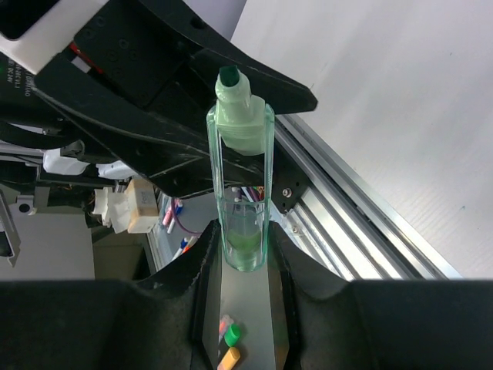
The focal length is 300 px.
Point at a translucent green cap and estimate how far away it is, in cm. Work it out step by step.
Position in the image: (233, 333)
Edge pixels: (227, 344), (237, 325)
Size in the image = sqrt((237 - 227)^2 + (344 - 325)^2) = 21 px
Real size ≈ 3.6 cm
Depth = focal length * real size / size in the image = 300 * 3.6 / 21 = 51.4 cm
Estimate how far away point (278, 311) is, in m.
0.095
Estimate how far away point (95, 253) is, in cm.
259.2
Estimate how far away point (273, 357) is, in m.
0.447
